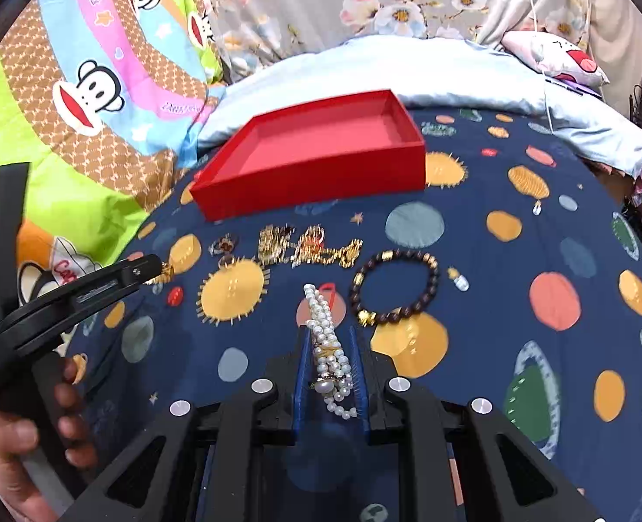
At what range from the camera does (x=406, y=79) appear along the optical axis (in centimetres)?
44.6

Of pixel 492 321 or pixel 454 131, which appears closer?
pixel 492 321

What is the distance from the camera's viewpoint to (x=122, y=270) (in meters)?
0.122

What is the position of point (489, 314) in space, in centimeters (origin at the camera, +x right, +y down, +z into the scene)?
(10.8, 3.4, 14.6)

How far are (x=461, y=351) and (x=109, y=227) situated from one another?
0.475 meters

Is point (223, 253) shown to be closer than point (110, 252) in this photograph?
Yes

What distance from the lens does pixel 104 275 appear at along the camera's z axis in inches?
4.35

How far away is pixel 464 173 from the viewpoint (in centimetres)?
24.6

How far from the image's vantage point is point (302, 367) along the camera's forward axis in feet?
0.279

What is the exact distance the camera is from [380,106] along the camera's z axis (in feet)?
1.252

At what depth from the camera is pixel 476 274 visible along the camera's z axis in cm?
16.9

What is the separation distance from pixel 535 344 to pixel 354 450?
127 mm

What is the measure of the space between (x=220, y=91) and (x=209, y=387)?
0.882 m

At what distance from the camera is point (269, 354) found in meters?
0.170

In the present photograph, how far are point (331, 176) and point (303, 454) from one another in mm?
217

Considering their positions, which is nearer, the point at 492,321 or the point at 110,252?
the point at 492,321

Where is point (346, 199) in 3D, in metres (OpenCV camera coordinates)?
(0.024, -0.059, 0.251)
